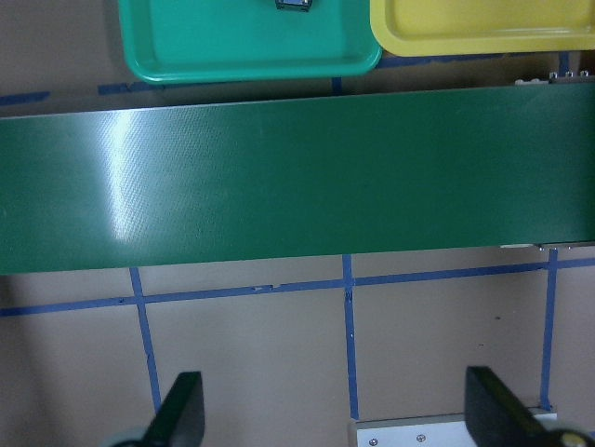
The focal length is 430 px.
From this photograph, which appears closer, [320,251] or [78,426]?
[320,251]

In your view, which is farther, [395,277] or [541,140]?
[395,277]

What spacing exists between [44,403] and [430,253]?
513 millimetres

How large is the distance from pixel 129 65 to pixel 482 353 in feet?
1.670

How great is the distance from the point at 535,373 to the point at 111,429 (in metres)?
0.539

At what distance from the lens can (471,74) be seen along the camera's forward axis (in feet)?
1.473

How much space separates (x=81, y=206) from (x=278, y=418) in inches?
13.70

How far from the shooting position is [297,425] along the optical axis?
55.1 centimetres

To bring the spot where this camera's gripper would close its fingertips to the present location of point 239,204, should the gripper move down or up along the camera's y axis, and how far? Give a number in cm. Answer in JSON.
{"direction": "up", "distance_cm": 7.6}

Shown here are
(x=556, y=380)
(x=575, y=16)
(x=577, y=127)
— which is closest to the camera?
(x=577, y=127)

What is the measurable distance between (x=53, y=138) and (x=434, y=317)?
1.462ft

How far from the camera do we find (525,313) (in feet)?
1.681

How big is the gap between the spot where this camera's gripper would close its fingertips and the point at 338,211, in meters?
0.261

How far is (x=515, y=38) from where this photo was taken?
0.412 meters

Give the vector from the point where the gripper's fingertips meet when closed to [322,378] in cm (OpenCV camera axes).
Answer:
(1.6, 13.3, 37.4)

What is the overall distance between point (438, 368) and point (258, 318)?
0.749 feet

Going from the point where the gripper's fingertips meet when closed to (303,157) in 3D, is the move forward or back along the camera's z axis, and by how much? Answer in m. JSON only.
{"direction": "forward", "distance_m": 0.241}

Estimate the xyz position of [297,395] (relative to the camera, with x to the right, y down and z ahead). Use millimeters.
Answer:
(-2, 214, 540)

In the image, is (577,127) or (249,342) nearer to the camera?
(577,127)

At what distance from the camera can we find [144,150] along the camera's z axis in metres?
0.399

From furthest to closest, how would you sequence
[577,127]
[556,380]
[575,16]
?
[556,380] → [575,16] → [577,127]

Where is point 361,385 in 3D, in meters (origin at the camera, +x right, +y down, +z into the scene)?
(0.077, 0.200, 0.536)

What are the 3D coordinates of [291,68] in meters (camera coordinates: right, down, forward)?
(-0.008, -0.152, 0.424)

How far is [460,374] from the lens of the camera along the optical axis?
53.3 cm

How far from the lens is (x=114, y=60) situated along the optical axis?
1.460 feet

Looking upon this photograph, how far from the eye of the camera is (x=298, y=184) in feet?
1.332

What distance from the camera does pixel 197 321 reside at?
0.515 metres
